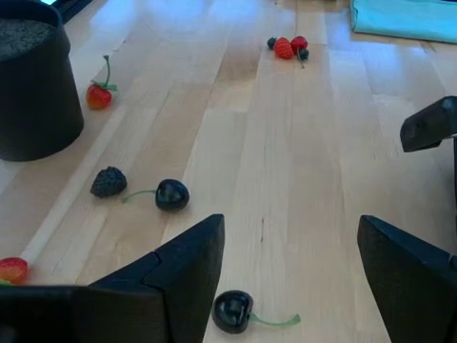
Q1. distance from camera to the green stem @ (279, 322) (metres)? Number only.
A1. 0.194

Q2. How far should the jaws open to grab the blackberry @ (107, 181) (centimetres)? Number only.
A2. 2.7

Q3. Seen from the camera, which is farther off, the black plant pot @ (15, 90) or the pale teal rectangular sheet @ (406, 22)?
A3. pale teal rectangular sheet

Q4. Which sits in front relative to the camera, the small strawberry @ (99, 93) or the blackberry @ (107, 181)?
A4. blackberry

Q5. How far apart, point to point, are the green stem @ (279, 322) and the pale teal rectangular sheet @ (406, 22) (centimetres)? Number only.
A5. 47.5

